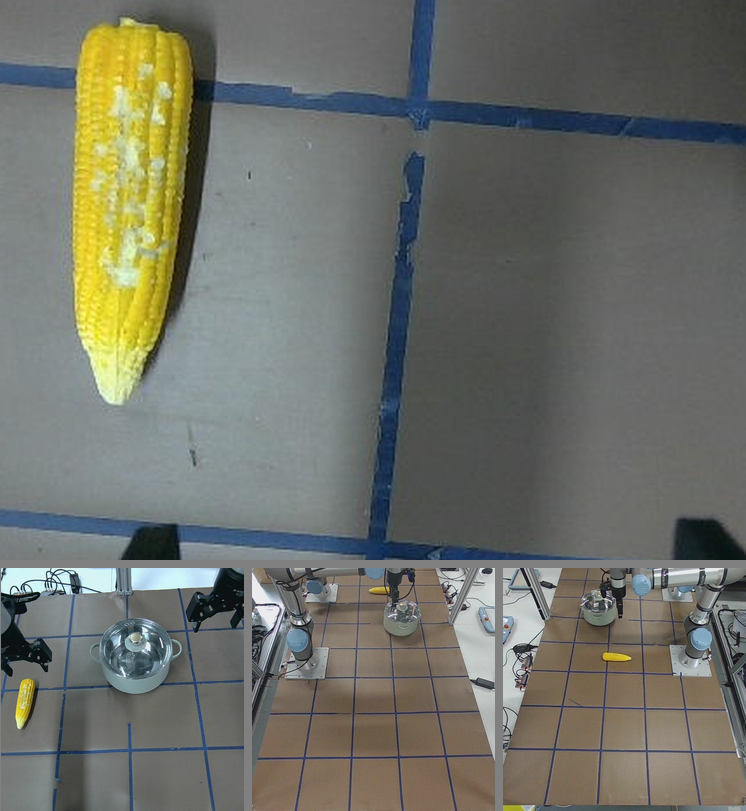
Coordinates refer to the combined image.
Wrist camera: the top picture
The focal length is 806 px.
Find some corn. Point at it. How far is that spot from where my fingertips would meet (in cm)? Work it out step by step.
Where the fingertips would meet: pixel (420, 540), depth ≈ 16.0 cm
Corn: pixel (137, 208), depth ≈ 36.0 cm
Forward = object depth − fingertip depth = 36.0 − 16.0 = 20.0 cm
Right of the fingertips ≈ -11.0 cm
Down from the fingertips ≈ -7.7 cm
Total distance = √(forward² + right² + down²) = √(20.0² + (-11.0)² + (-7.7)²) = 24.1 cm
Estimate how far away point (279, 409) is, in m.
0.424
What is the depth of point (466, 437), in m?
0.426
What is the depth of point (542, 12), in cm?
38.5
